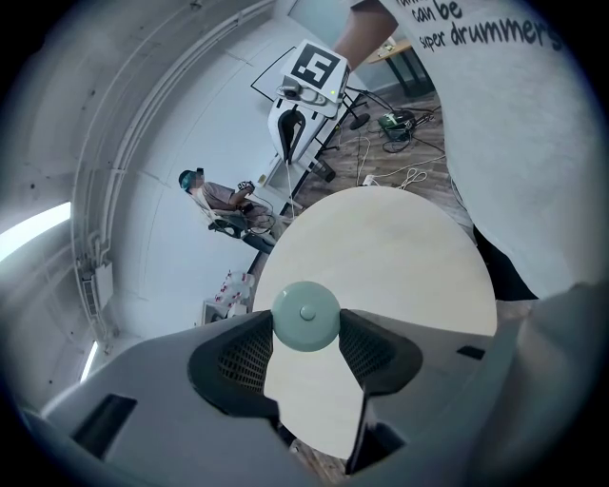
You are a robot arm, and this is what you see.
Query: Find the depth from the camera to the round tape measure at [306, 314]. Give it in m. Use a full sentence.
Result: Looking through the camera, the round tape measure at [306, 314] is about 0.08 metres away.
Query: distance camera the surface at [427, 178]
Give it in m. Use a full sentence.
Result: The camera is separated from the surface at [427, 178] by 0.98 metres.
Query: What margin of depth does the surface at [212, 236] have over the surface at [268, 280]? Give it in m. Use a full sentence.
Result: The difference in camera distance, the surface at [212, 236] minus the surface at [268, 280], is 1.63 metres.
